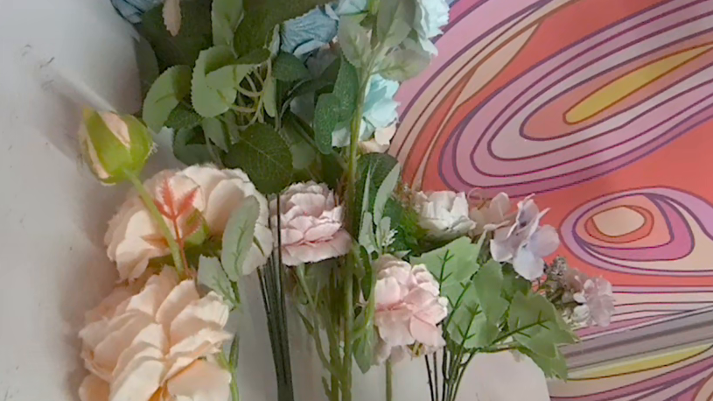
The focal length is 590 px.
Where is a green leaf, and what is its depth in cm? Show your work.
Position in the image: (258, 151)
Opposite edges: (241, 137), (292, 181)
Size in pixels = sqrt((292 - 241)^2 + (181 - 137)^2) = 67 px
Real size: about 3.7 cm
Depth = focal length * real size / size in pixels = 590 * 3.7 / 67 = 32.6 cm
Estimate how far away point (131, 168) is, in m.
0.265
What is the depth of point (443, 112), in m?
0.593
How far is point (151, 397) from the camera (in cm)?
22.5
